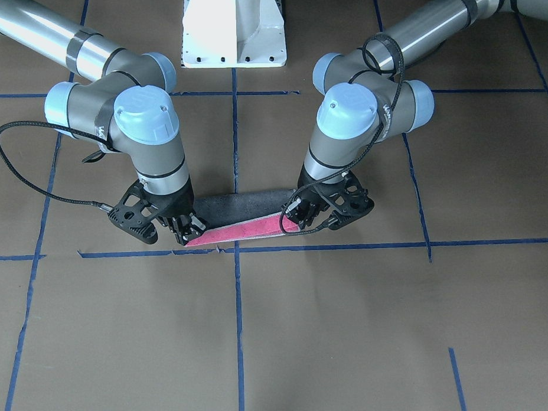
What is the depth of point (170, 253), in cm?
82.4
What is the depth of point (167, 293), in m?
0.791
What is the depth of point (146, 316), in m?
0.777
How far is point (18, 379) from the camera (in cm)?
72.5
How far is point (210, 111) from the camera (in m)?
0.970
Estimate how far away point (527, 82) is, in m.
1.059
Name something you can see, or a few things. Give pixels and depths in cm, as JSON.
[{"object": "white pedestal column", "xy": [223, 26], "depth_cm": 100.5}]
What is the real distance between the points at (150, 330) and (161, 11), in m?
0.825
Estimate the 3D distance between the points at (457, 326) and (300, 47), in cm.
75.5
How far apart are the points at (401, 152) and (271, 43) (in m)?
0.430
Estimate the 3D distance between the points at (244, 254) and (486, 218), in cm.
53.3
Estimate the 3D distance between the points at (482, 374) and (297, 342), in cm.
34.6
